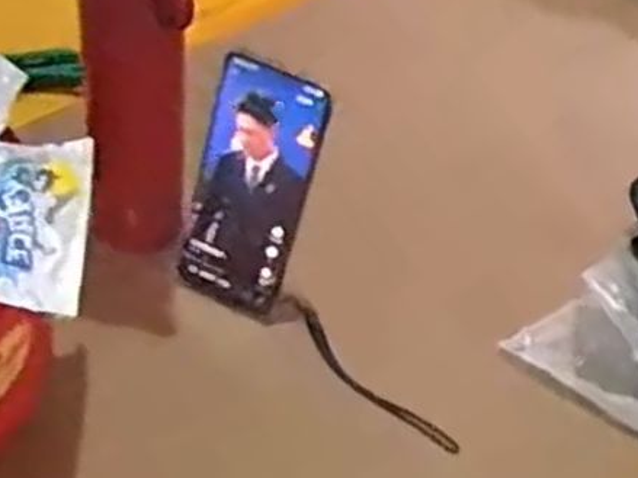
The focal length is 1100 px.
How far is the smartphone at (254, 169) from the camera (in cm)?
69.1
